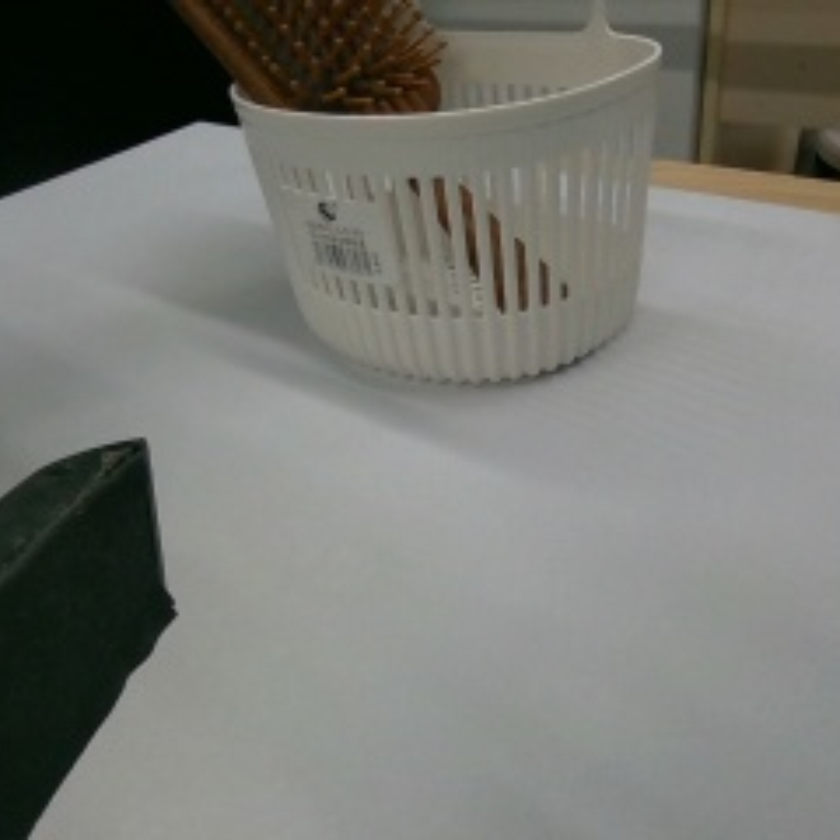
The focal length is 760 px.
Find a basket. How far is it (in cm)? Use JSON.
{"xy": [456, 215], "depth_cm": 24.1}
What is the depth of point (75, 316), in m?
0.38
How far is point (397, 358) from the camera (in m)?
0.28
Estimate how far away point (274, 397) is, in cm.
29.8
